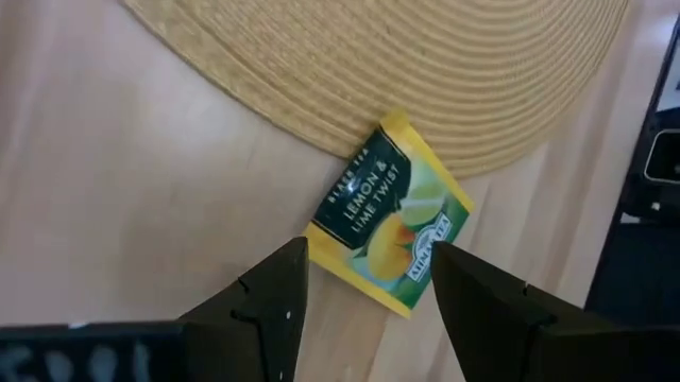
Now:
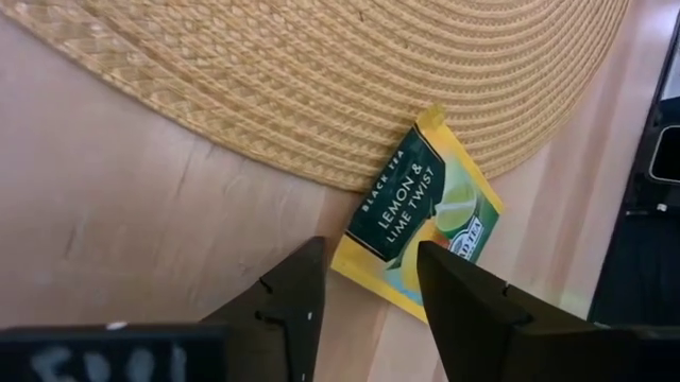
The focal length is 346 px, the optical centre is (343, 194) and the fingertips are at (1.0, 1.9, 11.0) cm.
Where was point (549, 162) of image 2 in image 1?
[547, 161]
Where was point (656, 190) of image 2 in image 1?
[650, 190]
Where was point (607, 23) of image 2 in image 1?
[602, 35]
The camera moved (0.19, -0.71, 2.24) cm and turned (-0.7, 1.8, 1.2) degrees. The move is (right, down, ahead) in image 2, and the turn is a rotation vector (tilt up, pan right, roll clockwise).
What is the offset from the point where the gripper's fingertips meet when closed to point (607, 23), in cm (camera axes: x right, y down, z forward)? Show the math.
Match in image 1: (602, 35)
Lens distortion: small
Corrected for the turn = (602, 35) rotated by (0.7, -1.8, -1.2) degrees = (583, 28)
Shift in x = 583 - 607 = -24 px
Pixels from centre = 583 - 343 = 240 px
Depth = (focal length * move right - pixels from centre * move ahead) / shift = (346 * 0.19 - 240 * 2.24) / (-24) = (65.74 - 537.6) / (-24) = -471.86 / (-24) = 19.7 cm
Right of the camera: about 15.3 cm
Down from the camera: about -9.9 cm
Offset = (right, down, depth) - fingertips = (15.3, -9.9, 19.7) - (1.0, 1.9, 11.0) = (14.3, -11.8, 8.7) cm
Between the fingers? no
